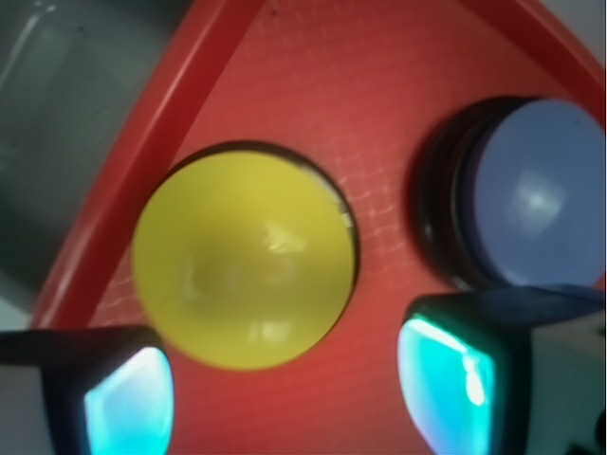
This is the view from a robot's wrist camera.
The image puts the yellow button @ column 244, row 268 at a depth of 9.9 centimetres.
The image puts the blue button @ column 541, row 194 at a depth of 10.0 centimetres.
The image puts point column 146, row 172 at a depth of 11.9 centimetres.
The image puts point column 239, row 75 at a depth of 12.7 centimetres.
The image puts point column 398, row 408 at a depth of 14.3 centimetres.
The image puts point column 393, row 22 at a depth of 12.8 centimetres.
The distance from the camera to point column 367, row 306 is 13.8 centimetres.
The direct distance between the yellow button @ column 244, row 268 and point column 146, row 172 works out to 5.7 centimetres.
